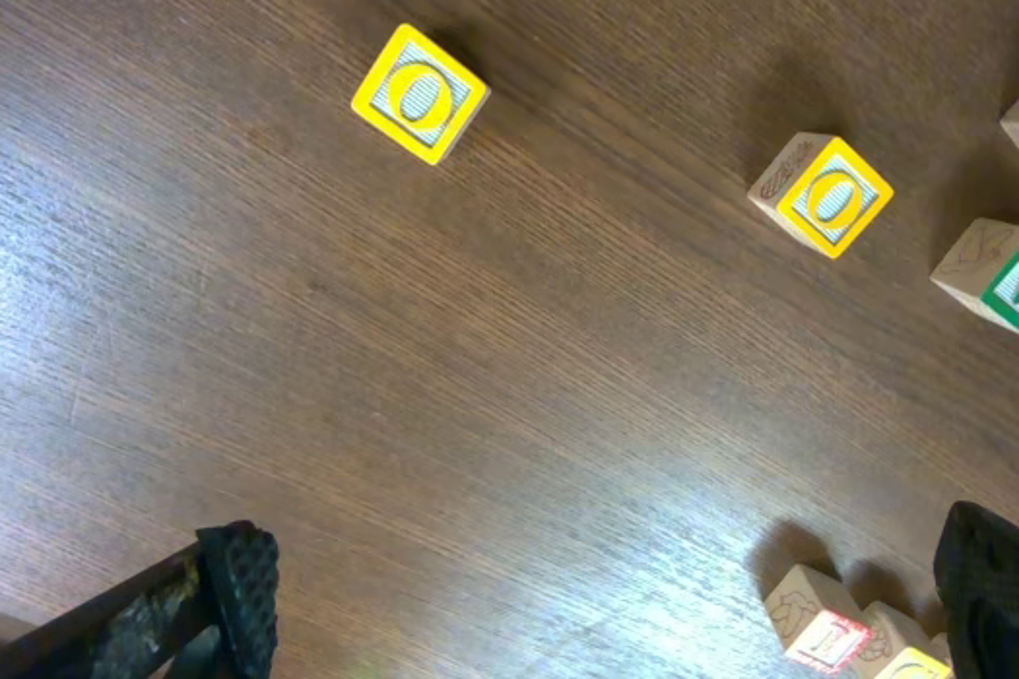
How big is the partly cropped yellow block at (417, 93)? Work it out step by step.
Real span ~ 3.1 cm
Opposite edges: (375, 63), (465, 127)
Span in pixels = sqrt((465 - 375)**2 + (127 - 63)**2) = 110 px
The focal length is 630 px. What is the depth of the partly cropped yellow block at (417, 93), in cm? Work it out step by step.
Distance = focal length * real span / span in pixels = 630 * 3.1 / 110 = 17.8 cm
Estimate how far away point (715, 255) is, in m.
0.246
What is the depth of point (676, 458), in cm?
27.5
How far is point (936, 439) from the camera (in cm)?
28.3
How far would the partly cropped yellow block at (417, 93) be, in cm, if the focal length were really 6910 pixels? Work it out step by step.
Distance = focal length * real span / span in pixels = 6910 * 3.1 / 110 = 194.7 cm
